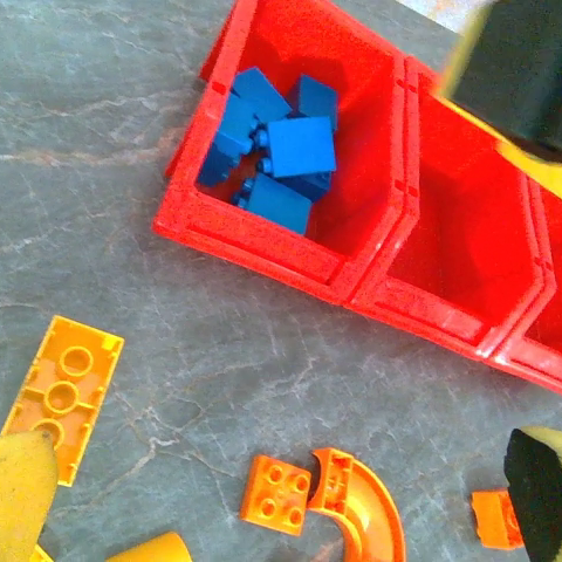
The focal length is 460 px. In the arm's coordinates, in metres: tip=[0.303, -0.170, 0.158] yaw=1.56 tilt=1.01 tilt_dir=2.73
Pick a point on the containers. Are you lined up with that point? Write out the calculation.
Containers: pixel (441, 334)
Going straight down, the gripper lands at: (113, 478)
Offset right in the picture ≈ 0.190 m
Offset up in the picture ≈ 0.088 m
Picture right, in the arm's axes = (cos(yaw), sin(yaw)) = (cos(1.56), sin(1.56)) = (0.011, 1.000)
Picture up, in the arm's axes = (-sin(yaw), cos(yaw)) = (-1.000, 0.011)
Move = offset right * picture right + offset up * picture up = 0.190 * (0.011, 1.000) + 0.088 * (-1.000, 0.011) = (-0.086, 0.191) m
Goal = tip + move = (0.303, -0.170) + (-0.086, 0.191) = (0.217, 0.021) m
Distance to move = sqrt((-0.086)^2 + 0.191^2) = 0.209 m
Lined up (within 0.02 m)? 0.209 >= 0.02, so no
